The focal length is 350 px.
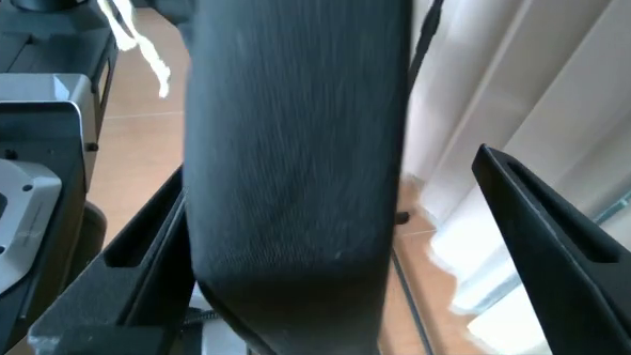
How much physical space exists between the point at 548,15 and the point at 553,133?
0.26 meters

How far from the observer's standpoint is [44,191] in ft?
1.03

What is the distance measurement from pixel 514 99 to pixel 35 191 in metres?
0.97

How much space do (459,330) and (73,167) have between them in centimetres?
118.0

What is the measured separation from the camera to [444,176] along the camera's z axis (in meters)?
1.21

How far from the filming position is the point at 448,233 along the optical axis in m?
1.16

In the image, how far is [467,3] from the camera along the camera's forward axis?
0.91 metres

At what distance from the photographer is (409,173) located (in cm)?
147.2

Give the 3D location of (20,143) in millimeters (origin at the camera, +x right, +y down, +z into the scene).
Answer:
(-303, -35, 351)

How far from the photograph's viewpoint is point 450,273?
125.2 cm

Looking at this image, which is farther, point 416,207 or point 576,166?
point 416,207

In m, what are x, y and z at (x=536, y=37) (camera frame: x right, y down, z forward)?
(0.497, -0.314, 0.742)

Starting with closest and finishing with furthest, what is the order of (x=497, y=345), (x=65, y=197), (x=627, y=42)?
(x=65, y=197)
(x=627, y=42)
(x=497, y=345)

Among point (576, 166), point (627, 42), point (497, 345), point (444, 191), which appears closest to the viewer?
point (627, 42)

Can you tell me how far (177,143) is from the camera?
147.0 cm

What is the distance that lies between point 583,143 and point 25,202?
0.94 meters

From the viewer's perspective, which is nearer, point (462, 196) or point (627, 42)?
point (627, 42)

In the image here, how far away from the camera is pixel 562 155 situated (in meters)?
0.77

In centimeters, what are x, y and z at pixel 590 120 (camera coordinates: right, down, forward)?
(57.6, -11.9, 68.8)

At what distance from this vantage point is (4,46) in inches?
15.79

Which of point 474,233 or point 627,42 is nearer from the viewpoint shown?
point 627,42

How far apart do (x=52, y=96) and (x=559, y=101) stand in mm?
896

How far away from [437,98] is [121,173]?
4.014 ft
